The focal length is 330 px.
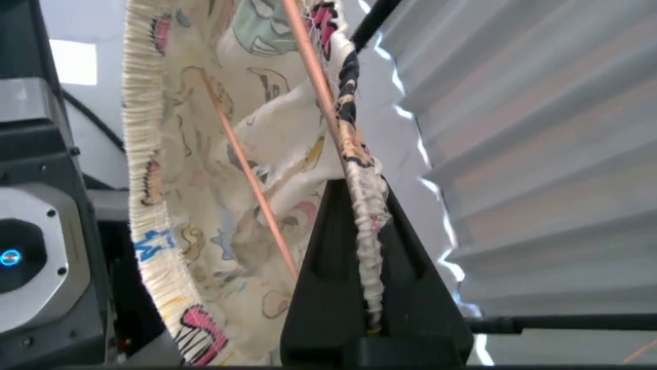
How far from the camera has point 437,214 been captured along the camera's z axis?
159.5 cm

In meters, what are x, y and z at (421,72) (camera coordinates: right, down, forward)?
(0.463, -0.558, 1.616)

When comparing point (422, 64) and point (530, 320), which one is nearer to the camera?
point (530, 320)

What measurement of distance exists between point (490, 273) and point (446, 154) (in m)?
0.559

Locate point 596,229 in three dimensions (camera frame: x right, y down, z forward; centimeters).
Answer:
(84.9, 13.3, 102.9)

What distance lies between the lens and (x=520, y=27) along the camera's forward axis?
117.5 centimetres

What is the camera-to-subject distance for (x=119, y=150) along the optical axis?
41.76 inches

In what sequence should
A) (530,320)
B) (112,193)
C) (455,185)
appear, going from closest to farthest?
1. (530,320)
2. (112,193)
3. (455,185)

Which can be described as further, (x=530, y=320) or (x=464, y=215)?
(x=464, y=215)

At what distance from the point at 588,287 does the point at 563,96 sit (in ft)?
2.058

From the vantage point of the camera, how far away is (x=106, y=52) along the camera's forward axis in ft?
3.739

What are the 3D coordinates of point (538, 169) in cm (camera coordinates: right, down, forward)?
(76.1, -6.5, 118.2)

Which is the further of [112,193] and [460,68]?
[460,68]

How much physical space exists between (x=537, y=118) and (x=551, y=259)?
1.636 feet

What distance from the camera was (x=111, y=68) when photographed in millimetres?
1132

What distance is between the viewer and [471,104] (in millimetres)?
1401

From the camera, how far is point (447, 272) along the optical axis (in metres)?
1.509

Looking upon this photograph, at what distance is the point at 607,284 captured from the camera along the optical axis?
40.22 inches

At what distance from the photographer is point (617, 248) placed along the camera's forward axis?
989 mm

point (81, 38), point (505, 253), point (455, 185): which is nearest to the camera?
point (81, 38)

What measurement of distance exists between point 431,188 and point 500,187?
1.153 feet

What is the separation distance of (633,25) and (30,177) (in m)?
1.359

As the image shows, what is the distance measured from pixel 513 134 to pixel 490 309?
731 millimetres
